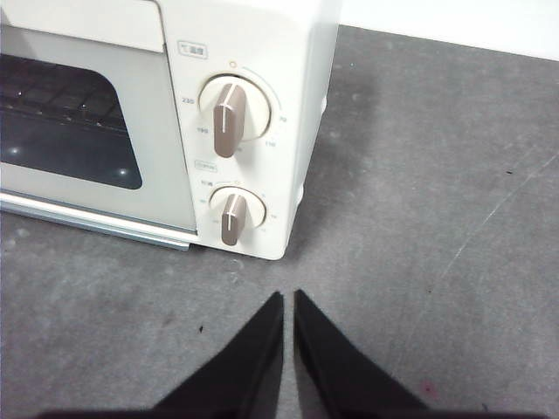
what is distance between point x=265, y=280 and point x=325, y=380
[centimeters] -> 23.4
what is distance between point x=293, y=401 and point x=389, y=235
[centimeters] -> 16.1
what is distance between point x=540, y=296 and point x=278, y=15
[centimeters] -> 29.5
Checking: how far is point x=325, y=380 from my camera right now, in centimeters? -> 7.3
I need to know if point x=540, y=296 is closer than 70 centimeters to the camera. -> yes
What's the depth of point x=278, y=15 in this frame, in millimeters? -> 156
